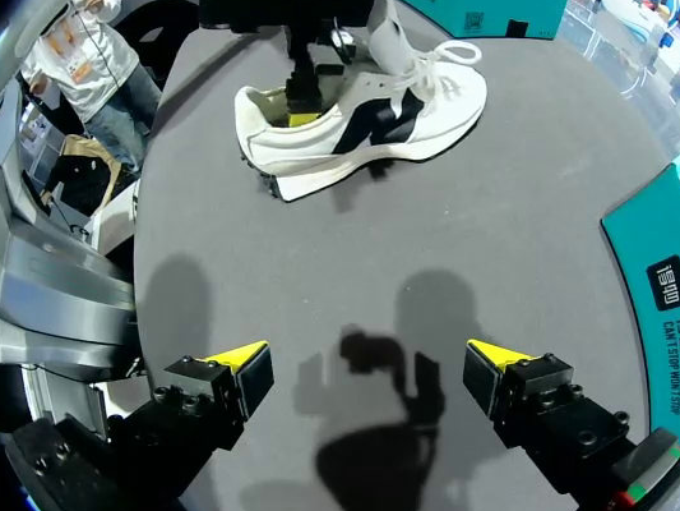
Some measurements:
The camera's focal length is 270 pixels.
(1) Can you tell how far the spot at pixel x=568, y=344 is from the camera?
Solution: Roughly 7.5 in from the viewpoint.
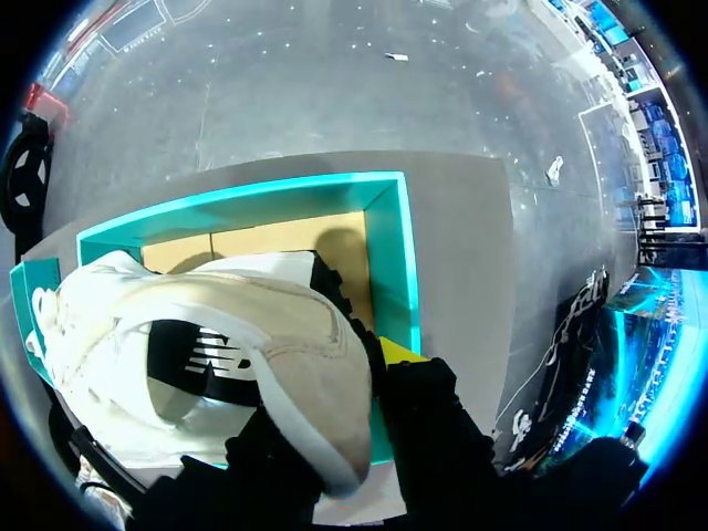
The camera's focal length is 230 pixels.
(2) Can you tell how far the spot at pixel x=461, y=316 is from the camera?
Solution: Roughly 13.8 in from the viewpoint.
